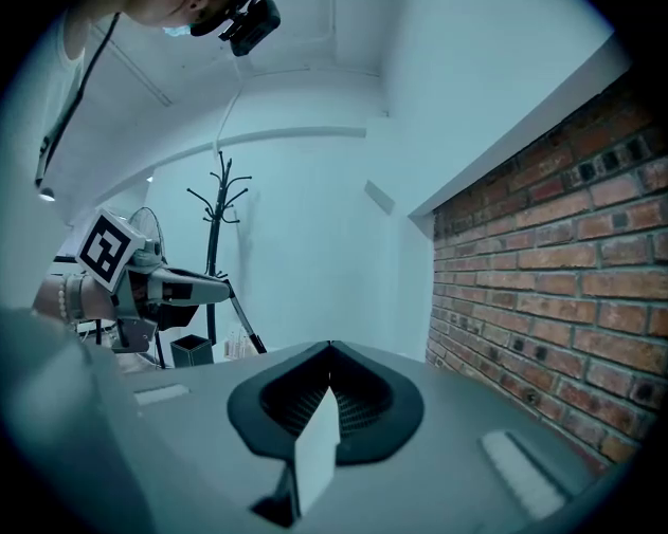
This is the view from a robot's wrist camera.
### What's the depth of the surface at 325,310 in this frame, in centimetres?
Somewhere near 91.7 cm.

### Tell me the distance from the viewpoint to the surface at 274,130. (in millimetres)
It's about 915 mm away.

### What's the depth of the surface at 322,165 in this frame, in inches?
I'd say 37.4 in.

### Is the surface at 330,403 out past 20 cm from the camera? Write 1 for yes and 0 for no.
1

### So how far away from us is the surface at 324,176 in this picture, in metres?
It's about 0.948 m away.

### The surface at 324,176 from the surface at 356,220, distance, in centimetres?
That's roughly 36.4 cm.

